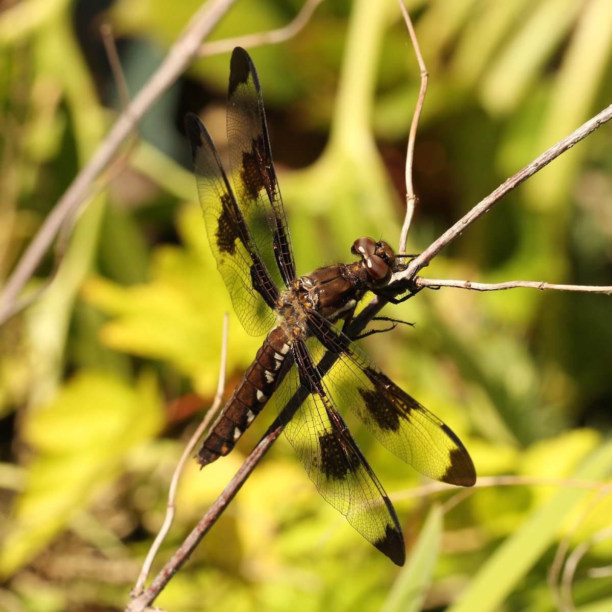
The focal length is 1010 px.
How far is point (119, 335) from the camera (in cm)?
17.7
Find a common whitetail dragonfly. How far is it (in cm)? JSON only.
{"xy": [306, 330], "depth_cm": 14.6}
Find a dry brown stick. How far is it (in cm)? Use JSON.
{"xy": [183, 462], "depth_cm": 13.2}
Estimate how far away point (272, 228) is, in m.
0.154
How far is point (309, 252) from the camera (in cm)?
20.1
